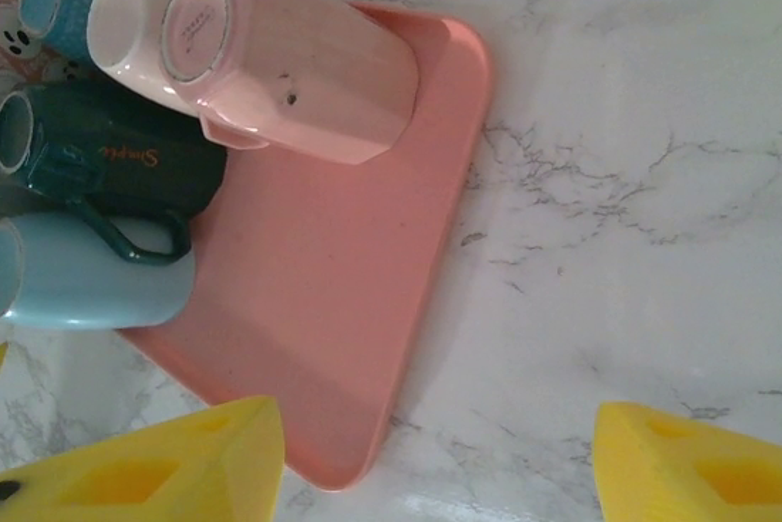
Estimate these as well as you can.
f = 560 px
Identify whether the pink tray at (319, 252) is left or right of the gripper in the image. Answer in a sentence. From the hand's current position, the pink tray at (319, 252) is to the left.
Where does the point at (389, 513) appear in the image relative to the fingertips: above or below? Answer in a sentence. The point at (389, 513) appears below the fingertips in the image.
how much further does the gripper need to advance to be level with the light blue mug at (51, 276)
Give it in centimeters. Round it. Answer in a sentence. The light blue mug at (51, 276) lies ahead of the gripper tips, along the gripper axis, by 20 cm.
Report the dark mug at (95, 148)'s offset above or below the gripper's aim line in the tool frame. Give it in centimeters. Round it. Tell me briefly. It's 3 cm down in the gripper's frame.
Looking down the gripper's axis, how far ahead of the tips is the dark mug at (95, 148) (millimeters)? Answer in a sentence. The gripper's remaining advance to be level with the dark mug at (95, 148) is 230 mm.
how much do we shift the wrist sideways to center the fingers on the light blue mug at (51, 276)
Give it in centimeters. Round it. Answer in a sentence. Lining my fingers up with the light blue mug at (51, 276) takes a sideways move of 23 cm left.
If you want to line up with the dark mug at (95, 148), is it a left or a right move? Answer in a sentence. Compared with the jaws, the dark mug at (95, 148) is off to the left.
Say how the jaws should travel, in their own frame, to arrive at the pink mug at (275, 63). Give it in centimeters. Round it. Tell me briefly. Shift 7 cm left, 3 cm up and 17 cm forward.
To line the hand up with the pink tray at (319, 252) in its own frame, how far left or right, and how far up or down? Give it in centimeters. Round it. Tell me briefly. Go 7 cm left and 9 cm down.
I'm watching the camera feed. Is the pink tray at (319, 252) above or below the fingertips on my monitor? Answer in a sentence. In the shot, the pink tray at (319, 252) is above the fingertips.
